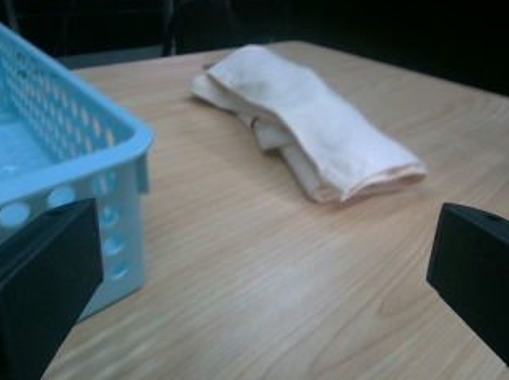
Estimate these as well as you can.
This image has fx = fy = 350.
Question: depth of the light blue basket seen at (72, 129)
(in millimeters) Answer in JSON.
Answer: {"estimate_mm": 201}

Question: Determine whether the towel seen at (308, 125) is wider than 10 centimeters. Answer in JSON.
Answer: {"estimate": false}

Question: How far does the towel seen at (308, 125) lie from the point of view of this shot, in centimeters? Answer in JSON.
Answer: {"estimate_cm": 25.5}

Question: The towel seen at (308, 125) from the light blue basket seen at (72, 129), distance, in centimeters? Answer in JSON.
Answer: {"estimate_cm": 15.6}

